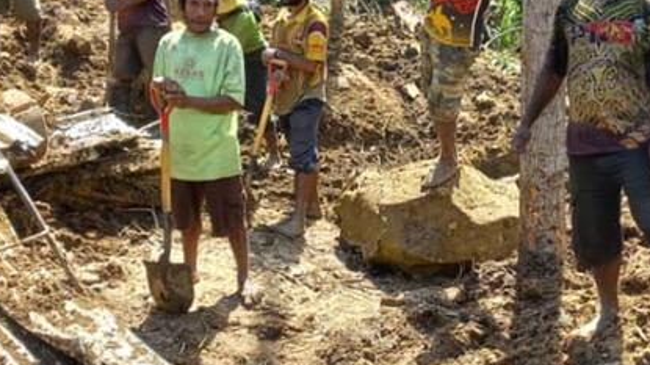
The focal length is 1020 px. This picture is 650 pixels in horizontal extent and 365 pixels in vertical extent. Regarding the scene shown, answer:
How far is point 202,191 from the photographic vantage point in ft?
18.5

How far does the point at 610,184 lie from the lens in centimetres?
432

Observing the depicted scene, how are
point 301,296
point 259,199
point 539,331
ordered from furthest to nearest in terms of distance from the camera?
point 259,199, point 301,296, point 539,331

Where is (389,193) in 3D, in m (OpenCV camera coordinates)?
(0.42, 0.07, 6.60)

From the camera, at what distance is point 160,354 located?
519cm

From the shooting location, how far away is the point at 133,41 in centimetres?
797

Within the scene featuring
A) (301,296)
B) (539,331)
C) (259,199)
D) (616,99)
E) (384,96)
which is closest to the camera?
(616,99)

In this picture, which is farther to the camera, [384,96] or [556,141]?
[384,96]

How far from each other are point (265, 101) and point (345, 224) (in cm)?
133

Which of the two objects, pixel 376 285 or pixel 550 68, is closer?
pixel 550 68

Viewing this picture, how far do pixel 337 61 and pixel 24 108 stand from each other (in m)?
3.67

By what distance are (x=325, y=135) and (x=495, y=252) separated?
2.86 metres

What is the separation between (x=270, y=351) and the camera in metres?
5.32

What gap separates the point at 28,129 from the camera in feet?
21.7

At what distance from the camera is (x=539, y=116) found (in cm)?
501

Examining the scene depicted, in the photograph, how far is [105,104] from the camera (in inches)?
325

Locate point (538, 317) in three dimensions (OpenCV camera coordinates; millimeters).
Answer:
(1091, 691, 5192)

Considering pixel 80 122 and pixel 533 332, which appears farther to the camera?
pixel 80 122

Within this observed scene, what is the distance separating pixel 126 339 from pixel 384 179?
2733 millimetres

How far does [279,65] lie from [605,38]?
3.04 meters

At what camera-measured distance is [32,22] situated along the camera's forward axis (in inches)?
334

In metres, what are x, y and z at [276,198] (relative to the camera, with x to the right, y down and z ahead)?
(-0.37, 0.12, 7.70)

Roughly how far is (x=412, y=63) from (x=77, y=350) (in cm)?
652
